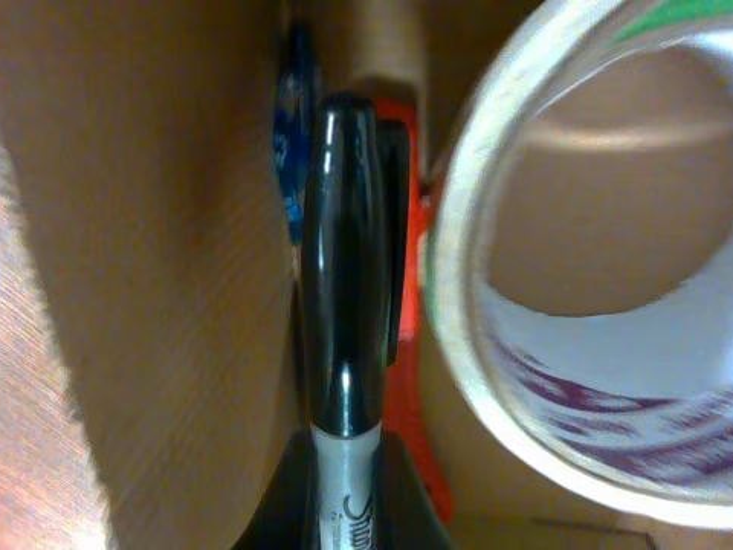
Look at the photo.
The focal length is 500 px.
What's the additional depth of the spot at x=318, y=78 compared with the spot at x=701, y=488? 3.8 centimetres
What's the additional depth of the spot at x=591, y=104 compared with the spot at x=381, y=465? 4.8 centimetres
What's the additional depth of the spot at x=645, y=326 compared with the spot at x=720, y=390? 2.7 centimetres
